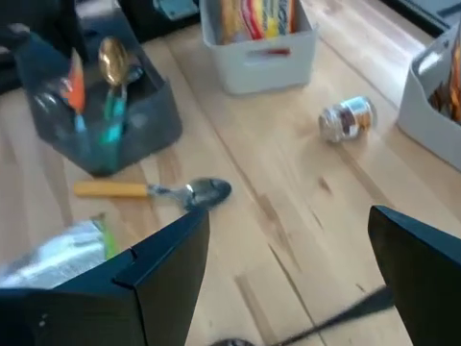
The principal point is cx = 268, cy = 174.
Operator: In the camera frame (x right, y down, z forward), what are the coordinates of the food packet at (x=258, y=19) if the origin is placed at the point where the gripper's fingertips meet? Use meters.
Robot: (-0.021, -0.226, 0.317)
Operator: What is the position of the small jar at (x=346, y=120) relative to the gripper's fingertip point, as x, y, z in meters with camera axes x right, y down, z forward?
Robot: (0.077, -0.074, 0.232)
